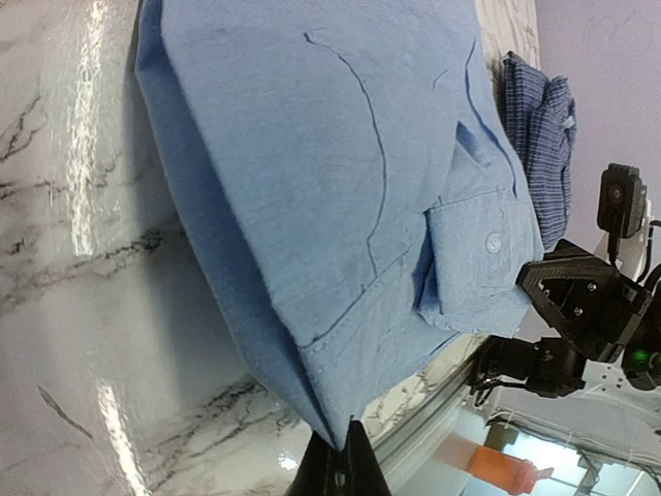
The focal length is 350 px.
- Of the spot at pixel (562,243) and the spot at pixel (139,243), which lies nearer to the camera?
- the spot at pixel (139,243)
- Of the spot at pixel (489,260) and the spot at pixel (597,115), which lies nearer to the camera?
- the spot at pixel (489,260)
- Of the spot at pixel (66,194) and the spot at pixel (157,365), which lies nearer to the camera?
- the spot at pixel (66,194)
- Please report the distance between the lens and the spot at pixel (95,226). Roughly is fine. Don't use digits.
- nine centimetres
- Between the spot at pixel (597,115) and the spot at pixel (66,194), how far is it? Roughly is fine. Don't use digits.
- seventy-seven centimetres
